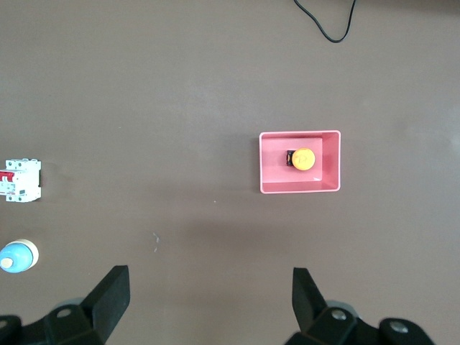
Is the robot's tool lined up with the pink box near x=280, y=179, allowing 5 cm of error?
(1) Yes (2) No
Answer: 2
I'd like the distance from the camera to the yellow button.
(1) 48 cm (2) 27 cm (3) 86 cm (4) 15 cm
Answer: 1
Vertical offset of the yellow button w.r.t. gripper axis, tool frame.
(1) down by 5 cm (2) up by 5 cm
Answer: 2
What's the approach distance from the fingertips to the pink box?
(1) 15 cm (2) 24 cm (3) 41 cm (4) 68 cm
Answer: 3
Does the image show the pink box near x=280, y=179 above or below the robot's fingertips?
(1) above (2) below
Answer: 1
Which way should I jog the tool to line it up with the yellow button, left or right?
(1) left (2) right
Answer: 2
